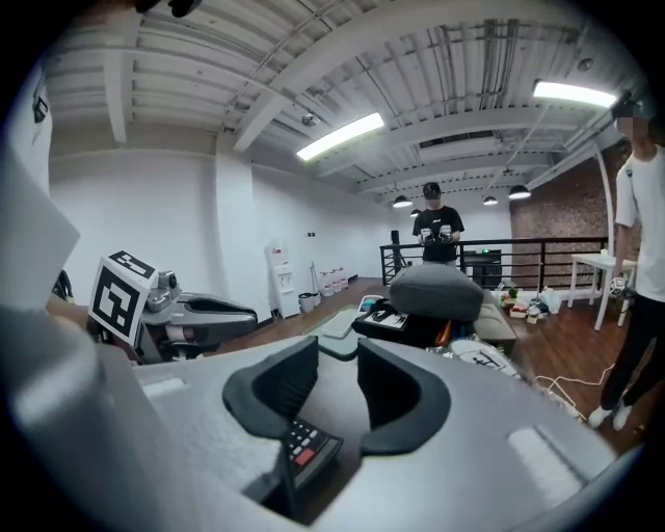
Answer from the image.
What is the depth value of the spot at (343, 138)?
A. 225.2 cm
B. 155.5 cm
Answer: B
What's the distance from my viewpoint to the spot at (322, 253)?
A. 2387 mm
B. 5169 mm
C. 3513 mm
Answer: C
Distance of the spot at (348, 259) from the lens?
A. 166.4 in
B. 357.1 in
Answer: A
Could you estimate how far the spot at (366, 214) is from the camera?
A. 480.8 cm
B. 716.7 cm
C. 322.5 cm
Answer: A
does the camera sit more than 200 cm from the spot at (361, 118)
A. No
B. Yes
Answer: A
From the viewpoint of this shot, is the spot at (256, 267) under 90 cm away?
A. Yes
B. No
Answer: B
